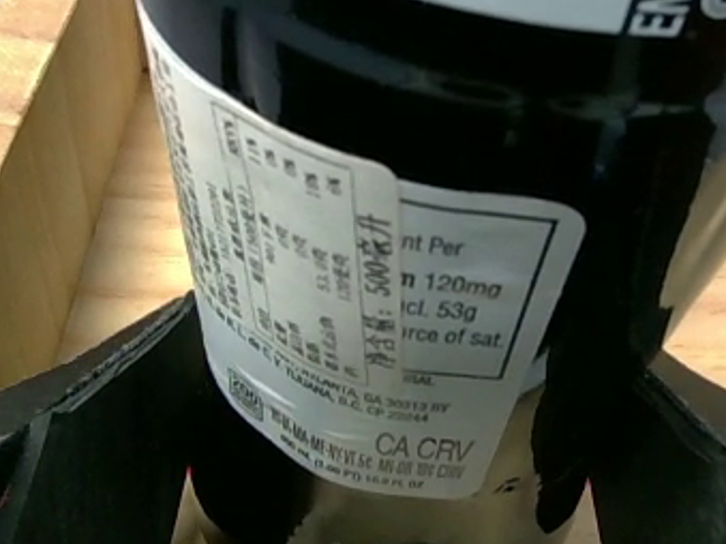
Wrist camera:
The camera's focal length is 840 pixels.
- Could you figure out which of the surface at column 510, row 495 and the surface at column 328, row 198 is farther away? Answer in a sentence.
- The surface at column 510, row 495 is deeper.
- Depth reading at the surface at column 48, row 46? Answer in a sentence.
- It's 6.4 inches away.
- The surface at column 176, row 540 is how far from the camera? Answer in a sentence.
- I'd estimate 6.1 inches.
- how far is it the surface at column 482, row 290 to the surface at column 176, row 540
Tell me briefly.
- 4.0 inches or so.
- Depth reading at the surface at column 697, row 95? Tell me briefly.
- 2.3 inches.
